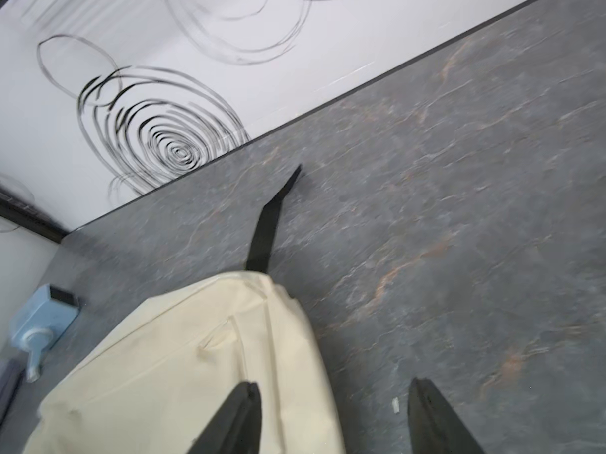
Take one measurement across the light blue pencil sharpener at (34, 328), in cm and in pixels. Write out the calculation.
True size ≈ 7.4 cm
Edges: (14, 315), (55, 341)
Size in the image = √((55 - 14)² + (341 - 315)²) = 49 px
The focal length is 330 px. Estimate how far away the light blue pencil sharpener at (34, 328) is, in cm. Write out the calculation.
Depth = focal length × true size / size in the image = 330 × 7.4 / 49 = 49.8 cm
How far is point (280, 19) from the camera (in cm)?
46.7
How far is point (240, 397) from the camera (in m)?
0.09
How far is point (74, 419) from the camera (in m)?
0.34
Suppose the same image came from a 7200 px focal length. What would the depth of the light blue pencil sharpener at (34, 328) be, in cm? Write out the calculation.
Depth = focal length × true size / size in the image = 7200 × 7.4 / 49 = 1087.3 cm
